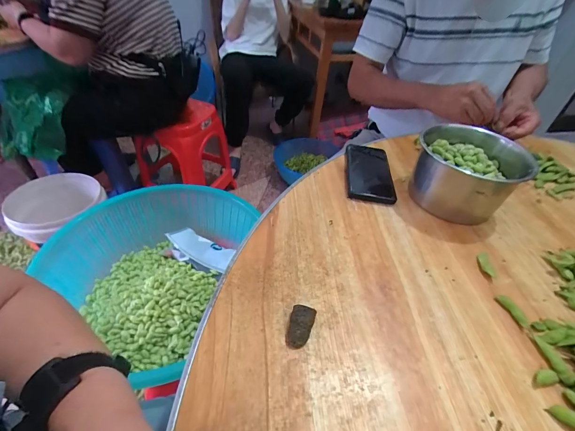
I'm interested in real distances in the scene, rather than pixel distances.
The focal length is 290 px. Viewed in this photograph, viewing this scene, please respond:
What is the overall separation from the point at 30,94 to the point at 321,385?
1303mm

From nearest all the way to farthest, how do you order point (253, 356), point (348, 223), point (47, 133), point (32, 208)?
point (253, 356)
point (348, 223)
point (47, 133)
point (32, 208)

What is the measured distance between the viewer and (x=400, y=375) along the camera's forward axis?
0.890ft

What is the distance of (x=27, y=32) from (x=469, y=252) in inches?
54.72

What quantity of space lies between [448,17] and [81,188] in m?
1.328

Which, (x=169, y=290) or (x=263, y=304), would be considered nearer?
(x=263, y=304)

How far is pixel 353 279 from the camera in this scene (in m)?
0.347

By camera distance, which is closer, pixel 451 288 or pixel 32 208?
pixel 451 288

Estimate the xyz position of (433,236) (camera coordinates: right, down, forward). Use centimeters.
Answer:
(20.6, 2.9, 41.0)

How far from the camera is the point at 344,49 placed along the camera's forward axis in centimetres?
155.2

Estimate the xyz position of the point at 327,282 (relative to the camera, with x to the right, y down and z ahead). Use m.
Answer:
(0.046, 0.079, 0.340)

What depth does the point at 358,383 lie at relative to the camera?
10.32 inches

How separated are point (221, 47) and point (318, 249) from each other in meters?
1.919

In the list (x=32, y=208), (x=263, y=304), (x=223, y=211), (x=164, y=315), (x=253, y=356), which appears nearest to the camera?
(x=253, y=356)

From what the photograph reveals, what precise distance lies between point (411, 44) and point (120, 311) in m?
0.852

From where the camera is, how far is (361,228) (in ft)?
1.342

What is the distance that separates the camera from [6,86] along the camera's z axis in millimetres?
1028

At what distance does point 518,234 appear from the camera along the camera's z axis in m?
0.426

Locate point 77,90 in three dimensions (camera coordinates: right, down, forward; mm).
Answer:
(-742, -440, 1026)

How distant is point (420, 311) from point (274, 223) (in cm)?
20.8

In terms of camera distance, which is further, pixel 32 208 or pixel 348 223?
pixel 32 208

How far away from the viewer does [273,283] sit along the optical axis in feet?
1.095

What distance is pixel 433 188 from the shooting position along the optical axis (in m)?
0.445
